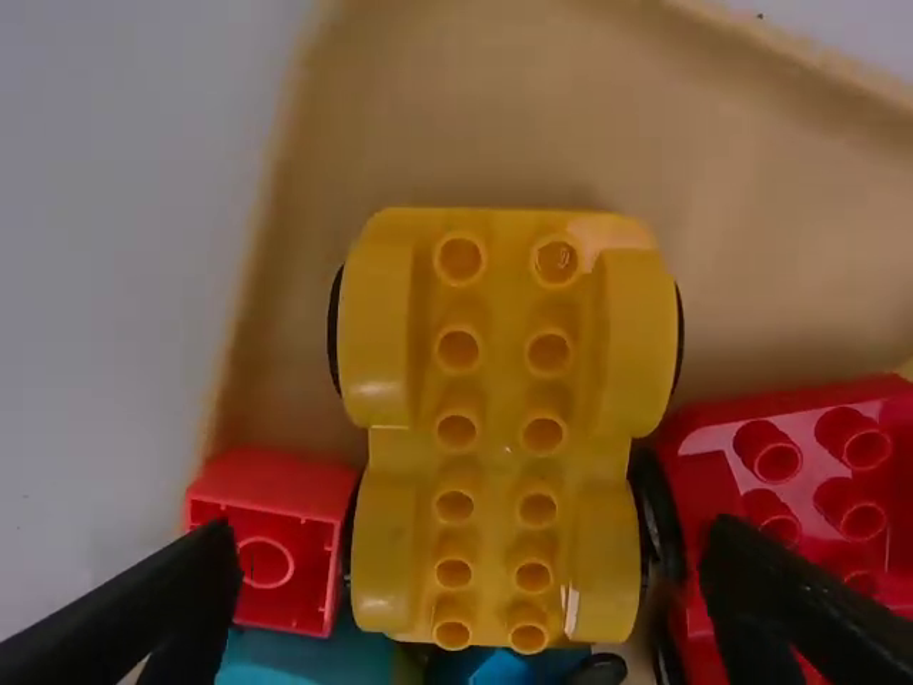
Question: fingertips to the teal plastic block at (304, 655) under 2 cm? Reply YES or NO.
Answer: NO.

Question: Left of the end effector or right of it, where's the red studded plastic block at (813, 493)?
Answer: Right.

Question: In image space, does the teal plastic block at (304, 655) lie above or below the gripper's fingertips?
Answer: Below.

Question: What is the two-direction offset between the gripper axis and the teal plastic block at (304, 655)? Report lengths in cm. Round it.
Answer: Left by 4 cm, then down by 4 cm.

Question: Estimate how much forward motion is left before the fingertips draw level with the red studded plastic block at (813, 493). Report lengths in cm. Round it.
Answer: 2 cm.

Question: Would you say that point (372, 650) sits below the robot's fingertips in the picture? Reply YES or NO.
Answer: YES.

